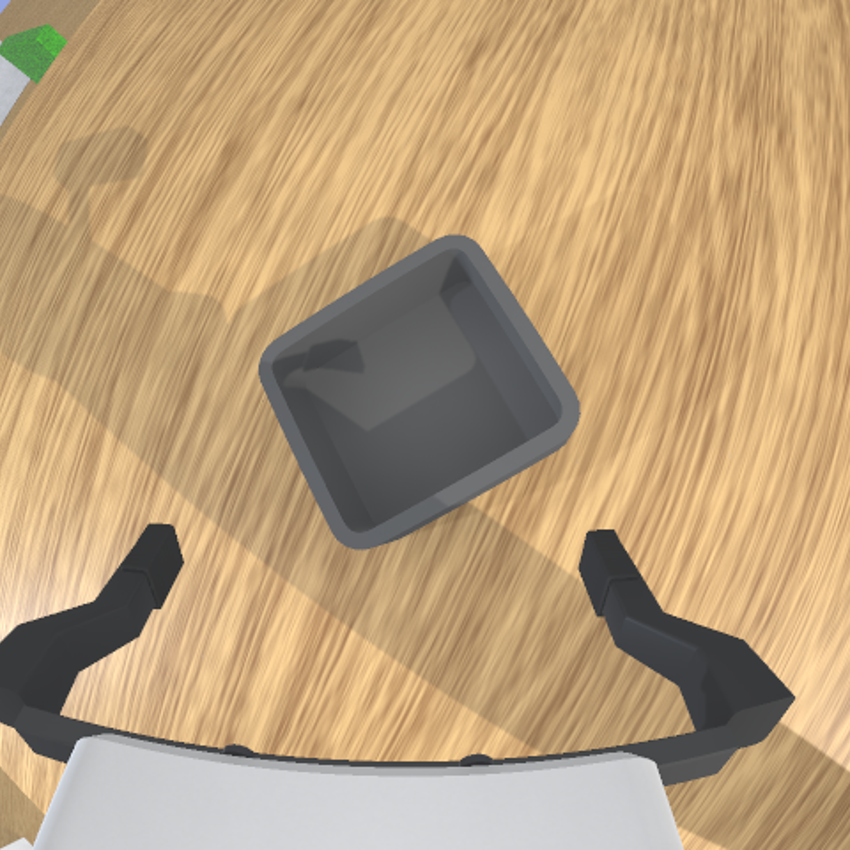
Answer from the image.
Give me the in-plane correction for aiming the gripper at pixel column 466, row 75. right by 4.3 centimeters, up by 15.6 centimeters
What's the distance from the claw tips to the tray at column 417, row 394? 12.6 centimeters
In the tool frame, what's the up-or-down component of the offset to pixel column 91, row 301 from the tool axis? up by 2.7 centimeters
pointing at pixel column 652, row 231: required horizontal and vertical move right by 12.8 centimeters, up by 7.0 centimeters
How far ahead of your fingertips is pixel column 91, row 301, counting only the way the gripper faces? 21.4 centimeters
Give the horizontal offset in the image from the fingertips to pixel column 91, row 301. left by 20.7 centimeters
